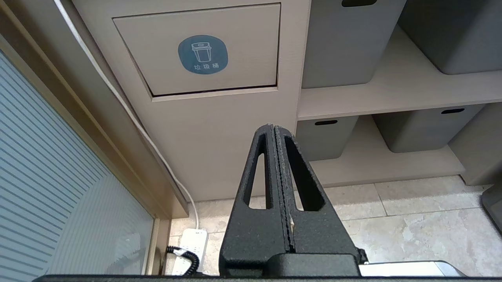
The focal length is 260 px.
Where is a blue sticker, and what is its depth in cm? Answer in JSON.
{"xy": [202, 53], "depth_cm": 52.1}
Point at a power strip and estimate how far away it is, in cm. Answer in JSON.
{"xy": [194, 237], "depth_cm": 92.6}
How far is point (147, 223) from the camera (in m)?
0.836
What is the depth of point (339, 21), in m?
0.590
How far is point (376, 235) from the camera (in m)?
0.918
